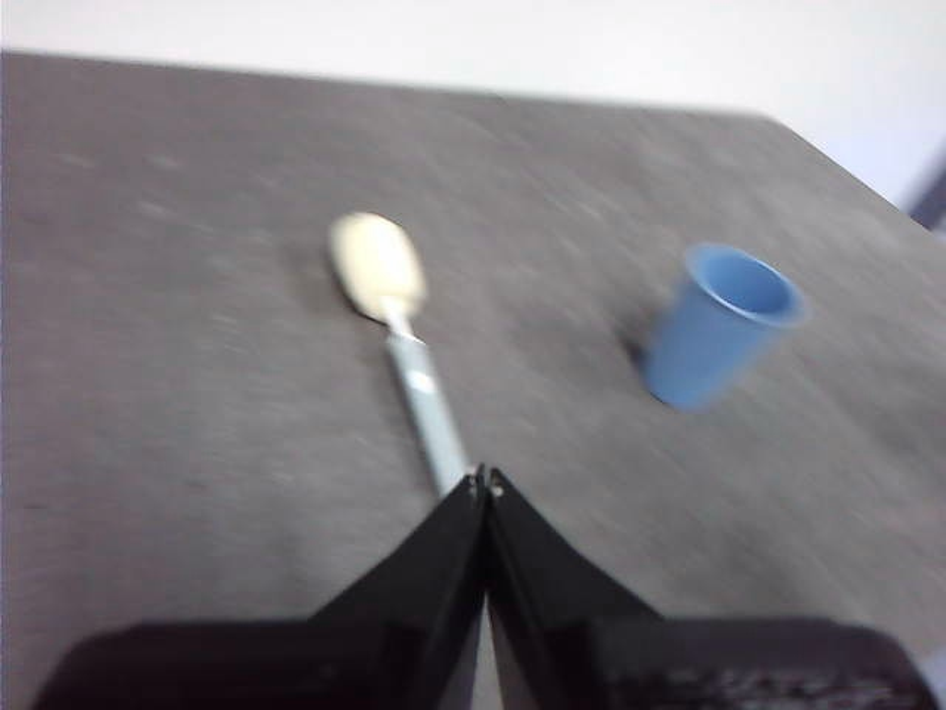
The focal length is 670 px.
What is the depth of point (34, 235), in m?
0.456
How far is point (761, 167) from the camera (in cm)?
94.1
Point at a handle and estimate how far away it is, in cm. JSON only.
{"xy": [441, 443], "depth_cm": 40.8}
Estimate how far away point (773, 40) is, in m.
1.002
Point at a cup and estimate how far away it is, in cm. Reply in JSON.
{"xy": [707, 343], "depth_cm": 47.0}
